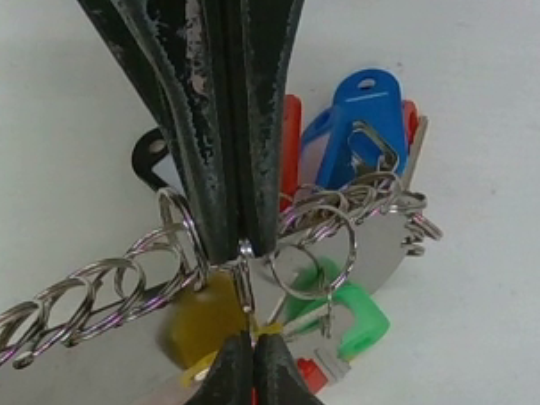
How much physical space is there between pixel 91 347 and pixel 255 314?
39mm

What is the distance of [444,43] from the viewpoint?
260 millimetres

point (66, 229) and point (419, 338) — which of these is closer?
point (66, 229)

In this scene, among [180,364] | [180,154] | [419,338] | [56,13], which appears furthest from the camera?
[419,338]

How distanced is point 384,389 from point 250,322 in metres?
0.096

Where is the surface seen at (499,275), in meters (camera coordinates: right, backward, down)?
(0.084, -0.253, 0.027)

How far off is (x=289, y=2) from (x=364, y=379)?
0.508ft

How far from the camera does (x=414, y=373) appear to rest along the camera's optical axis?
9.25 inches

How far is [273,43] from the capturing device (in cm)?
10.7

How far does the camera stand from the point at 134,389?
5.68 inches

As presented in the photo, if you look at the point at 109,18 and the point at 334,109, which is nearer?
the point at 109,18

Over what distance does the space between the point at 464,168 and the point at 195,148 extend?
162 mm

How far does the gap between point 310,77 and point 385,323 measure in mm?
86

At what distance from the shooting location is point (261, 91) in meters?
0.111

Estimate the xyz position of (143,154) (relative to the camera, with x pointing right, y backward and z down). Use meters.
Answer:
(-0.039, -0.214, -0.014)

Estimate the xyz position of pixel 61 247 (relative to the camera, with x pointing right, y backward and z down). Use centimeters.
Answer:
(-6.1, -20.2, 1.3)

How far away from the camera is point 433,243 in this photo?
0.245 meters

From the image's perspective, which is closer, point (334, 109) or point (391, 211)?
point (391, 211)

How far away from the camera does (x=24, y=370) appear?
12.1 cm

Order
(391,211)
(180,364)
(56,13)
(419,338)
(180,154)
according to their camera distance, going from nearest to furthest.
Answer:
(180,154), (180,364), (391,211), (56,13), (419,338)

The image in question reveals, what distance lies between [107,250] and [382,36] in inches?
4.80

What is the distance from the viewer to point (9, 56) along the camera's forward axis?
0.677ft

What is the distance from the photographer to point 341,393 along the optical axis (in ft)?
0.737
